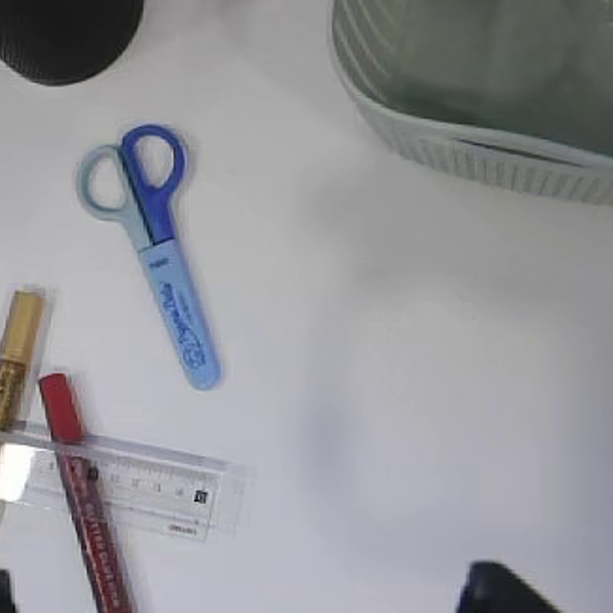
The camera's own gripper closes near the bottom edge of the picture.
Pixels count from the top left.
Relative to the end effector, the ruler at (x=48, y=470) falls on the left.
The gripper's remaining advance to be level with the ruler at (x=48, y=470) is 270 mm.
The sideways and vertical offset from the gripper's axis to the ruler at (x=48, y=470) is 78 mm to the left and 130 mm down.
